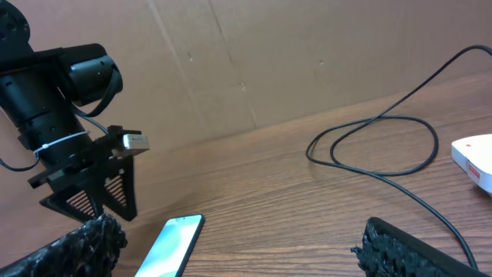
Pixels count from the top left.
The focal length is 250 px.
(1) For the white adapter at pixel (470, 148), the stationary target, which direction must the phone at pixel (167, 256) be moved horizontally in the image?
Solution: right
(2) In image coordinates, must the white adapter at pixel (470, 148) move up or down to reach the phone at pixel (167, 256)?
Solution: down
